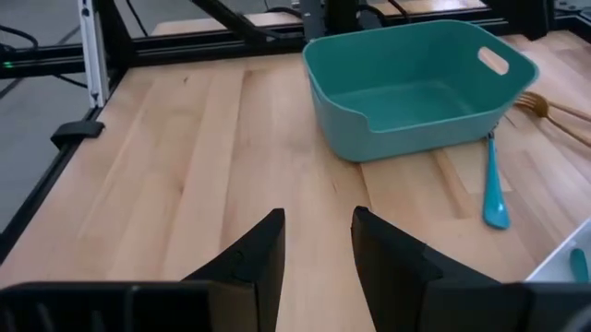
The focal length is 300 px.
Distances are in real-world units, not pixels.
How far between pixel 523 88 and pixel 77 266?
0.42 metres

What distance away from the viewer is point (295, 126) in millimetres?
361

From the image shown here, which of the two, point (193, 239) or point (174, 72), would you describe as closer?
point (193, 239)

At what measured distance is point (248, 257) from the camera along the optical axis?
0.07 metres

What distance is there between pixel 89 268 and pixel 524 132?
454mm

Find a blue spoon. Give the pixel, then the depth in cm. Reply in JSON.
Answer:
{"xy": [492, 189], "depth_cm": 27.6}

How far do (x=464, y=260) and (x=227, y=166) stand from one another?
237mm

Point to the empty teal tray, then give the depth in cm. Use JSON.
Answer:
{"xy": [420, 83], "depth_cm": 39.2}

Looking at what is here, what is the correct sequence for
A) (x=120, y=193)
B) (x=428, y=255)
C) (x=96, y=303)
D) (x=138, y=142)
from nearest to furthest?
1. (x=96, y=303)
2. (x=428, y=255)
3. (x=120, y=193)
4. (x=138, y=142)

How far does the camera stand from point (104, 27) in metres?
0.44

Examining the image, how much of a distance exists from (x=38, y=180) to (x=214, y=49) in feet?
0.98

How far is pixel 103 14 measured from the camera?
1.414ft

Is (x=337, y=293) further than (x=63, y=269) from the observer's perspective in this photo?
No

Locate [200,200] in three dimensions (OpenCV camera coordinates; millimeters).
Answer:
(-92, 32, 294)

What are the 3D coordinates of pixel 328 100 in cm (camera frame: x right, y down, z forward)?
(2.9, -5.8, 26.0)

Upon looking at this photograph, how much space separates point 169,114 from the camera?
0.40m

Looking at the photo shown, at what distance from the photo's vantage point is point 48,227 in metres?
0.28

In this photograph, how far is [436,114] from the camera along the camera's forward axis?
1.167 feet

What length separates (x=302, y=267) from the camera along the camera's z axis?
0.788ft
